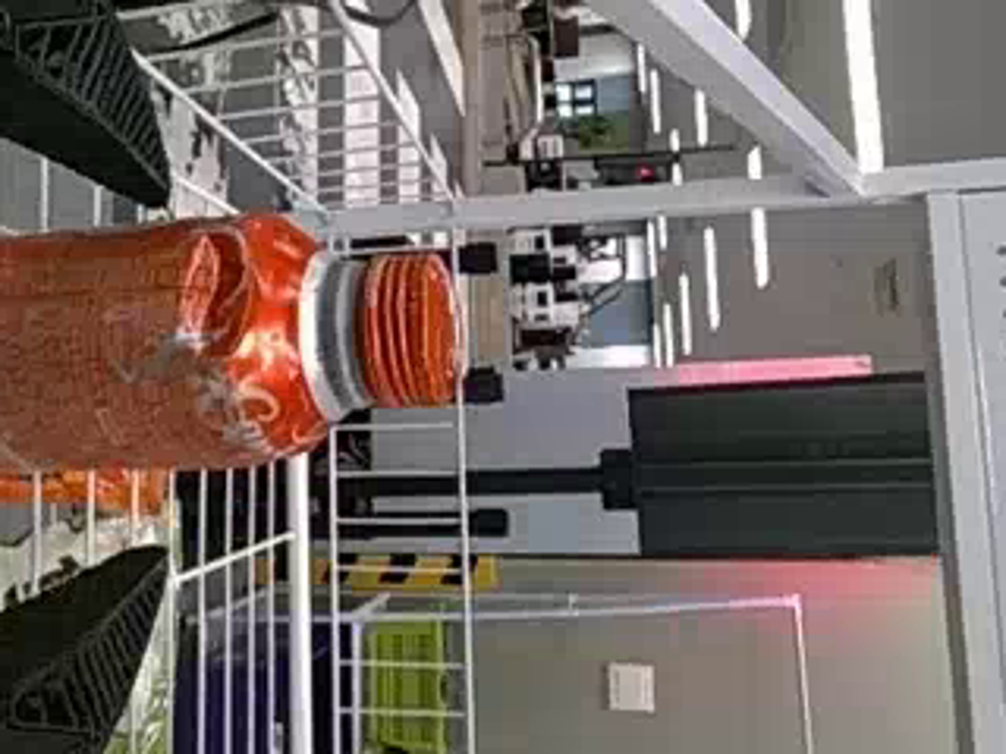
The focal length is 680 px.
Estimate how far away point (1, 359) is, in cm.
15.8
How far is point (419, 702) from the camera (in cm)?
168.6
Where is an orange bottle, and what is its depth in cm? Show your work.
Pixel: (136, 344)
Edge pixels: (173, 222), (189, 467)
Span in the image = sqrt((189 - 173)**2 + (467 - 222)**2) = 246 px
Actual span ~ 5.8 cm
Distance from the camera = focal length * actual span / span in the image = 680 * 5.8 / 246 = 16.0 cm
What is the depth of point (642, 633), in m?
1.912
